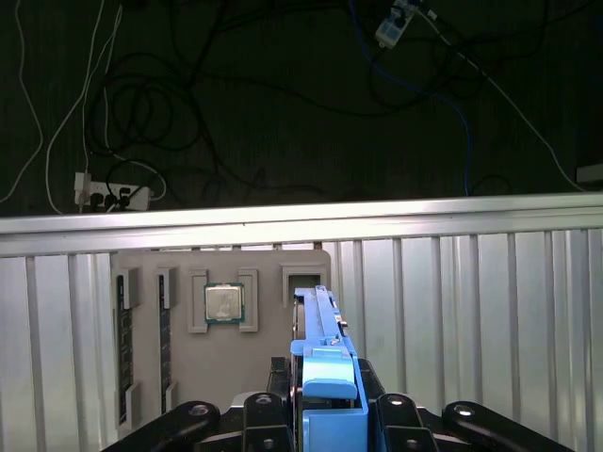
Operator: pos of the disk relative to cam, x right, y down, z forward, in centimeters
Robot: (1.0, 4.3, 16.9)
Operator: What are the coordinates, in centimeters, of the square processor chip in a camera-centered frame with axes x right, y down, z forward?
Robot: (-7.1, 6.6, 34.5)
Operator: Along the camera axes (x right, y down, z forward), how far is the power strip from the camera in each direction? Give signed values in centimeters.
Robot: (-60.4, -10.8, 116.0)
